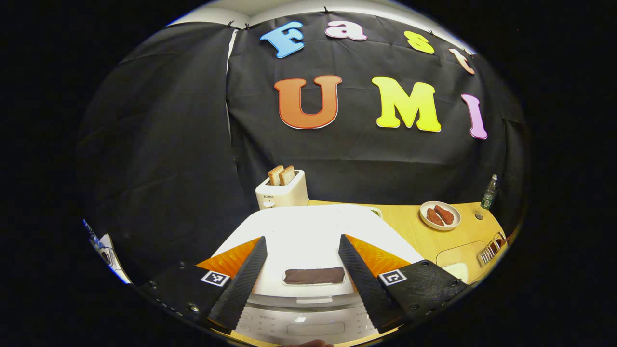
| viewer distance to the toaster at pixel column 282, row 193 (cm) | 42.2 |
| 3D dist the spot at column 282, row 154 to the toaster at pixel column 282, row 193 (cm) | 30.3 |
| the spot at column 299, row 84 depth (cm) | 55.7 |
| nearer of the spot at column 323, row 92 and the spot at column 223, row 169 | spot at column 323, row 92 |
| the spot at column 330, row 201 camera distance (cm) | 70.2 |
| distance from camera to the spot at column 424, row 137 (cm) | 52.3 |
